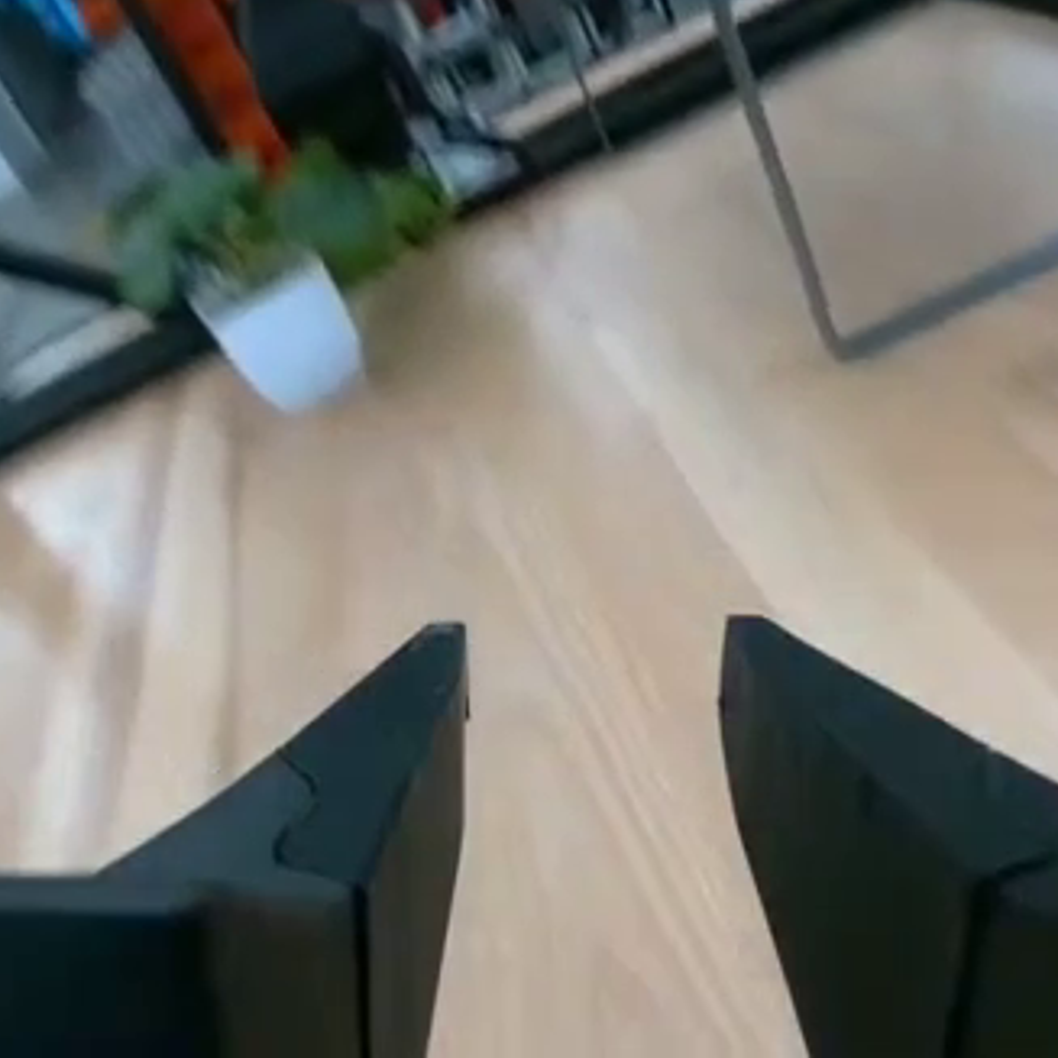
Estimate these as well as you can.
How much is the width of the white pot?
=> 6.5 centimeters.
